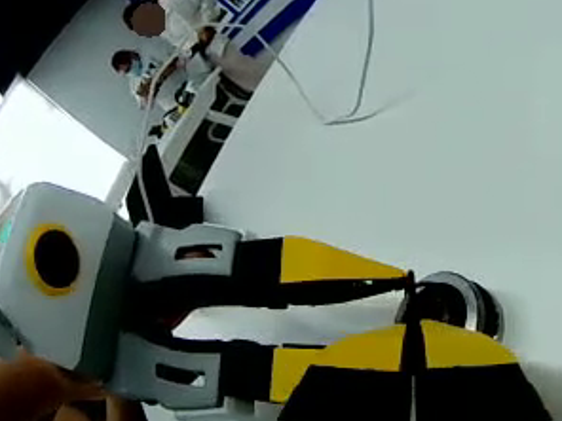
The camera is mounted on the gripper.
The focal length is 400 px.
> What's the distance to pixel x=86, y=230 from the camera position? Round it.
Roughly 0.16m.
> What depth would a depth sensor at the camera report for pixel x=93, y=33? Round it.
3.91m, roughly.
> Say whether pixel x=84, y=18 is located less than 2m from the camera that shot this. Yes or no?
no
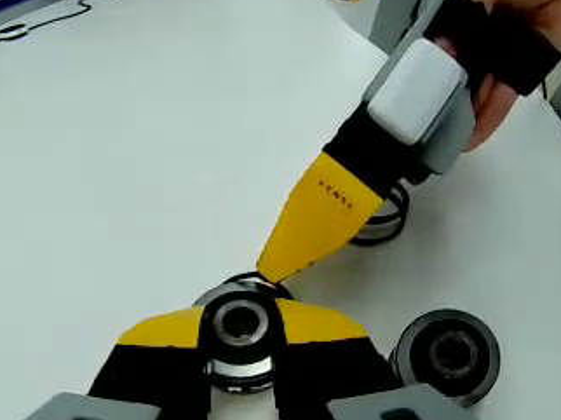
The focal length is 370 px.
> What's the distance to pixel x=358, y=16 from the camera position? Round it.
Roughly 0.16m.
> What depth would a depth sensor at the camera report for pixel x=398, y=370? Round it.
0.11m, roughly.
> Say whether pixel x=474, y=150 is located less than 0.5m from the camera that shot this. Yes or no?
yes
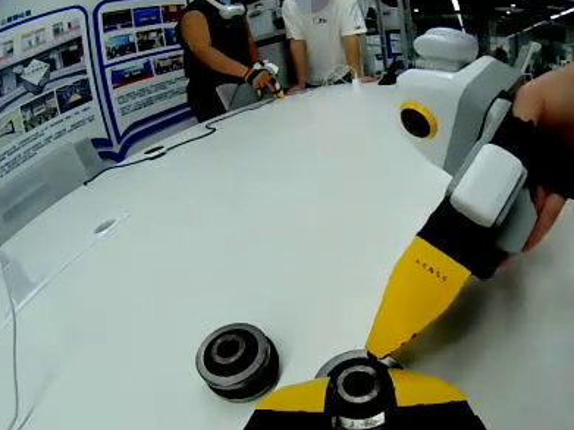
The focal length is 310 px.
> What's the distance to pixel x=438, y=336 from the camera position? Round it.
Roughly 0.14m.
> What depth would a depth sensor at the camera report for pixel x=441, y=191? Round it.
0.28m, roughly.
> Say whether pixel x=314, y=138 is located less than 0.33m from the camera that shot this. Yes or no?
no
